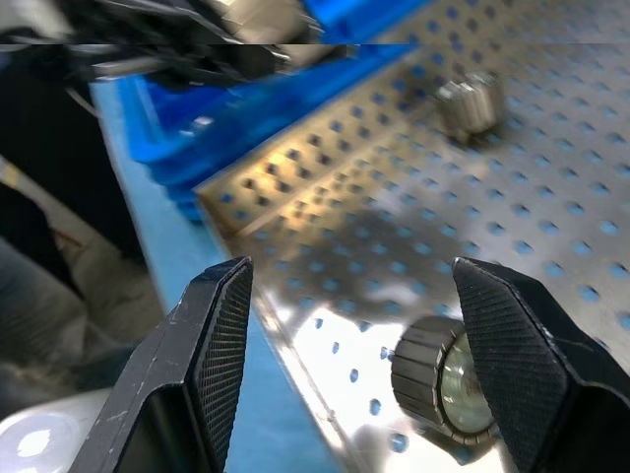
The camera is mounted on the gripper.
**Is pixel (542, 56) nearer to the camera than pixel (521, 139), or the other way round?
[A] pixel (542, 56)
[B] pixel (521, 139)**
[B]

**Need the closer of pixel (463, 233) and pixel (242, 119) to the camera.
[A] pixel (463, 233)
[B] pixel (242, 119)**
[A]

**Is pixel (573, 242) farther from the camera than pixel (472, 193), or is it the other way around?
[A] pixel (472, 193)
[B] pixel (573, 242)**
[A]

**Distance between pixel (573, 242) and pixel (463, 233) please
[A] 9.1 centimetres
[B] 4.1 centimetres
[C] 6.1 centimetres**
[B]

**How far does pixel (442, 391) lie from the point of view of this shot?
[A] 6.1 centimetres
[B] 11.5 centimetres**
[B]

